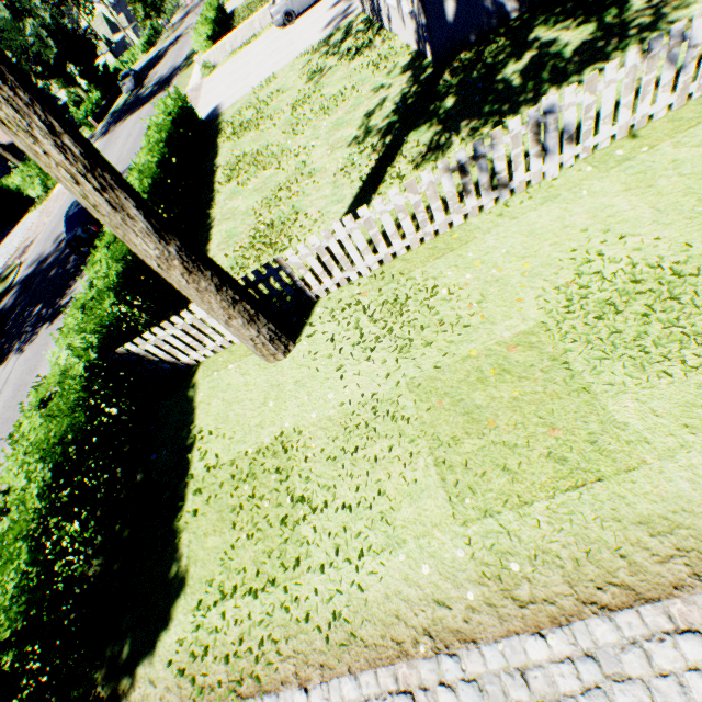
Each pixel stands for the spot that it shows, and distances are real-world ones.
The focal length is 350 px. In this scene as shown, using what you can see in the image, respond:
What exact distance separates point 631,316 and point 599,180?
8.47 ft

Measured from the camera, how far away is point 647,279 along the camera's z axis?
4.36 m

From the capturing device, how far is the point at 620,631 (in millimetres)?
2986

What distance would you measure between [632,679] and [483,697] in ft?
3.99

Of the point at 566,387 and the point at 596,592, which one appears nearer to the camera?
the point at 596,592

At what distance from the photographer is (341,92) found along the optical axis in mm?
11852

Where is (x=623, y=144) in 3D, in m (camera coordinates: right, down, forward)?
(4.34, -3.29, 5.59)

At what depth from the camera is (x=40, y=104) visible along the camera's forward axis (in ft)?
11.1

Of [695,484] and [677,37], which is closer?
[695,484]

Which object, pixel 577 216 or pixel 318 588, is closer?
pixel 318 588

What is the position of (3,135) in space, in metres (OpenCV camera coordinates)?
(-37.52, -23.30, 37.94)

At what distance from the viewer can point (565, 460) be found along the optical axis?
3785mm

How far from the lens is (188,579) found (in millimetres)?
5086

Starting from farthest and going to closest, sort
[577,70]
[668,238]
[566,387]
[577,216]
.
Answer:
[577,70] > [577,216] > [668,238] > [566,387]

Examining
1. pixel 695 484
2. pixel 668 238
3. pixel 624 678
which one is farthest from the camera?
pixel 668 238

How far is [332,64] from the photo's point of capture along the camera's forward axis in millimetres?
13992

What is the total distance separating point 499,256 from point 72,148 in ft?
18.4

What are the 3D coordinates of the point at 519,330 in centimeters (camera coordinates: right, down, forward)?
(229, -28, 477)

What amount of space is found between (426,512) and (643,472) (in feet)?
7.28

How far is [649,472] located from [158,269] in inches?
244

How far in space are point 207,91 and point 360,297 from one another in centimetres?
2372

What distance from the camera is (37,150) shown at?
11.7 ft

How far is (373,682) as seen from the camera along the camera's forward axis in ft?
11.6
